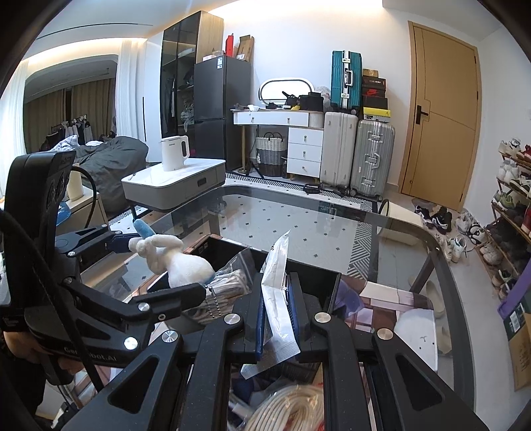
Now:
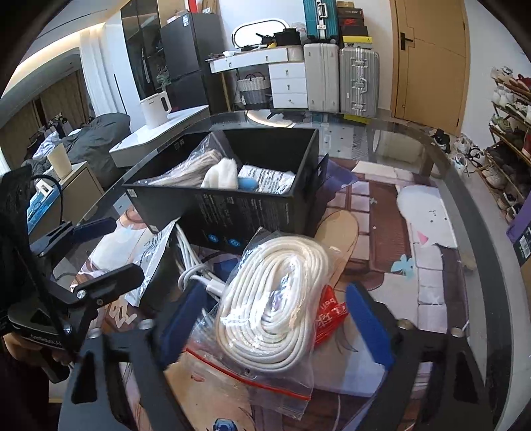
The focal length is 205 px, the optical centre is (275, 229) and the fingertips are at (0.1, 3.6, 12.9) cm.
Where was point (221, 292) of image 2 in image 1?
[245, 417]
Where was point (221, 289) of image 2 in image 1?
[245, 414]
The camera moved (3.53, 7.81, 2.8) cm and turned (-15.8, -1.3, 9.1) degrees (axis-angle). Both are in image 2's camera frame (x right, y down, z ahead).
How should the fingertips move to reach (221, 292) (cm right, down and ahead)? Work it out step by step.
In image 1: (245, 417)
Lens distortion: large, but it has little effect on this depth
Without the rotation = (245, 417) rotated by (15.8, 1.3, -9.1) degrees = (275, 334)
Shift in x = 275 - 221 = 54 px
Pixels from centre = 275 - 275 = 0 px
Depth = (focal length * move right - pixels from centre * move ahead) / shift = (205 * 3.53 - 0 * 2.8) / 54 = (723.65 - 0) / 54 = 723.65 / 54 = 13.4 cm
Right of the camera: about -3.8 cm
Down from the camera: about 4.4 cm
Offset = (right, down, depth) - fingertips = (-3.8, 4.4, 13.4) - (0.1, 3.6, 12.9) = (-3.9, 0.8, 0.5) cm
Between the fingers? maybe
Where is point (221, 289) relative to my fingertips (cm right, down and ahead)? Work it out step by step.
In image 1: (245, 414)
Lens distortion: large, but it has little effect on this depth
Without the rotation = (245, 414) rotated by (15.8, 1.3, -9.1) degrees = (275, 332)
Shift in x = 275 - 221 = 54 px
Pixels from centre = 275 - 275 = 0 px
Depth = (focal length * move right - pixels from centre * move ahead) / shift = (205 * 3.53 - 0 * 2.8) / 54 = (723.65 - 0) / 54 = 723.65 / 54 = 13.4 cm
Right of the camera: about -3.8 cm
Down from the camera: about 4.2 cm
Offset = (right, down, depth) - fingertips = (-3.8, 4.2, 13.4) - (0.1, 3.6, 12.9) = (-3.9, 0.6, 0.5) cm
Between the fingers? maybe
